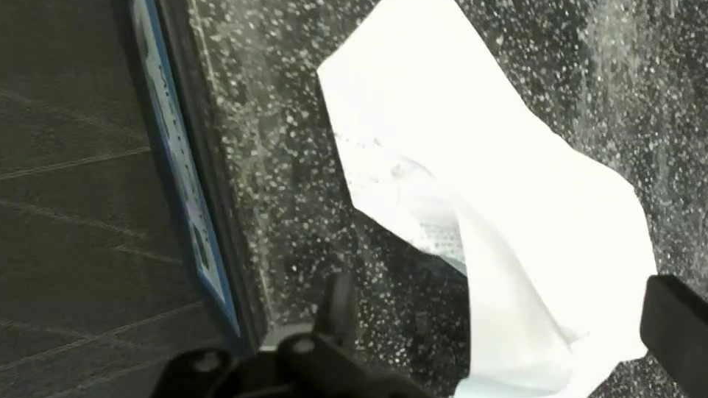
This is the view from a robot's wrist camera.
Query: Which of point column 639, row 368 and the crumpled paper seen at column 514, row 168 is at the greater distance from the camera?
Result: point column 639, row 368
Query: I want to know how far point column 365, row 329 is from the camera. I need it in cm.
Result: 24.2
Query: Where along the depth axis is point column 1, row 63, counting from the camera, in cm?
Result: 88.6
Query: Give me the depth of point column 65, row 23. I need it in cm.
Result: 91.1
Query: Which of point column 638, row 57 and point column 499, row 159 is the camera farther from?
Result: point column 638, row 57
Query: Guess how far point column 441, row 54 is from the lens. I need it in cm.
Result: 23.6
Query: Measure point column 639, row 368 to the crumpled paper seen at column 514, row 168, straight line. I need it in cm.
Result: 16.9
